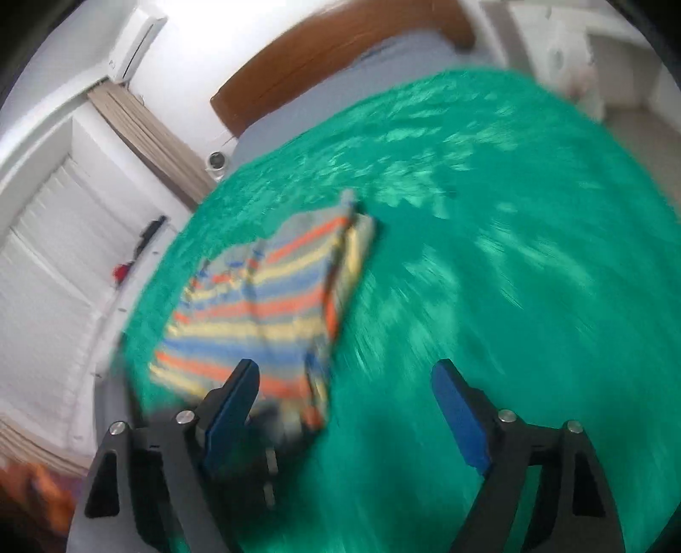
Q: Could you estimate how far the point at (x=286, y=410) is from the camera in millimeters? A rough figure will do. Tell me briefly.
A: Looks like 189 mm.
Q: Tell me if the point at (x=520, y=244) is farther away than the point at (x=259, y=411). (Y/N)
A: N.
Q: Checking: how far is the point at (x=287, y=455) from my camera right now in millimeters? A rough figure will do. Tell me briefly.
A: 167 mm or so.
Q: For this photo, is the point at (x=563, y=241) or the point at (x=256, y=99) closer to the camera? Tell me briefly.
A: Closer: the point at (x=563, y=241)
